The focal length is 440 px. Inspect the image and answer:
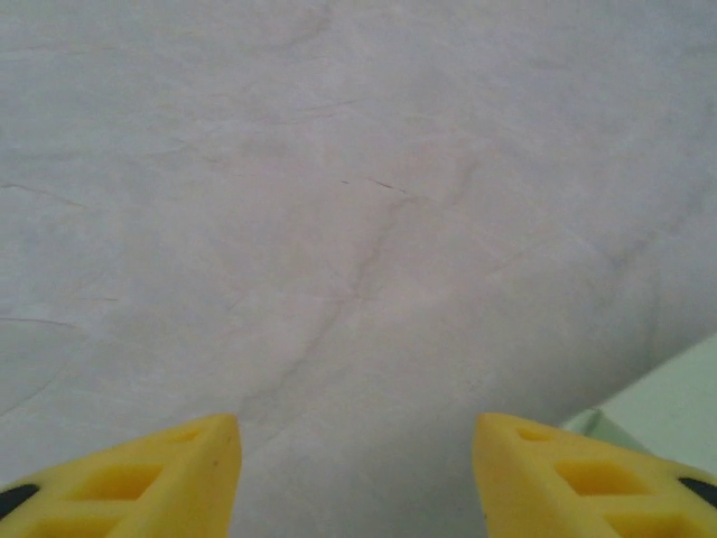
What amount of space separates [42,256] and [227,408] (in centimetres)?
9.8

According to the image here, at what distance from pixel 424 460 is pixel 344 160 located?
0.156 metres

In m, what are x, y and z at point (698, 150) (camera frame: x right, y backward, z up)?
(0.280, -0.352, 0.097)

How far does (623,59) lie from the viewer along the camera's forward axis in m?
0.373

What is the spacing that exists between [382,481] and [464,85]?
0.251 metres

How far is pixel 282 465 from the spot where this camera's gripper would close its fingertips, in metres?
0.096

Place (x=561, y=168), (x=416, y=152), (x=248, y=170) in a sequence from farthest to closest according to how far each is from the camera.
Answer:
1. (x=561, y=168)
2. (x=416, y=152)
3. (x=248, y=170)

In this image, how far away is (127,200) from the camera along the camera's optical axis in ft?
0.648

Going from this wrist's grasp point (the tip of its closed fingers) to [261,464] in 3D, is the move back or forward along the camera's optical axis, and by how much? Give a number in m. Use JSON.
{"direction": "forward", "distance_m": 0.079}

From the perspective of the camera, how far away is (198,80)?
0.235m

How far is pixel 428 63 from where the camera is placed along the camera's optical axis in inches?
11.65

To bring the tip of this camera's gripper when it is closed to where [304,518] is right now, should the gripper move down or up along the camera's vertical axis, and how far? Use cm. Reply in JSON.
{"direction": "down", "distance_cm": 6.1}

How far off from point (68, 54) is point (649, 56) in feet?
1.473

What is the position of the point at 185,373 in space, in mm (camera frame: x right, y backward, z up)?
(-67, -177, -42)

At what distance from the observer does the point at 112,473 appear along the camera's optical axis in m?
0.070

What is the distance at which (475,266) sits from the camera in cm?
24.1

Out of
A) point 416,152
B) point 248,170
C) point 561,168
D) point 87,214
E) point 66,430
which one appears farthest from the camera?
point 561,168

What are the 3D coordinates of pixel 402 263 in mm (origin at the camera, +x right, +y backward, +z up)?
(26, -227, 3)

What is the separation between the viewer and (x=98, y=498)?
0.068 m

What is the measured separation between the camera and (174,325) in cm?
18.3

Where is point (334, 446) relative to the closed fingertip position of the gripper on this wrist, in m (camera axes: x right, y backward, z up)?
(-0.008, -0.090, -0.038)

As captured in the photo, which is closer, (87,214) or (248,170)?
(87,214)

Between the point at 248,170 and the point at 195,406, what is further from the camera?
the point at 248,170

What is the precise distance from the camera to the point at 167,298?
0.611 ft

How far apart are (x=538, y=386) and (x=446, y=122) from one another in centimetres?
16.6

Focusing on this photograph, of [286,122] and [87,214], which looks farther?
[286,122]
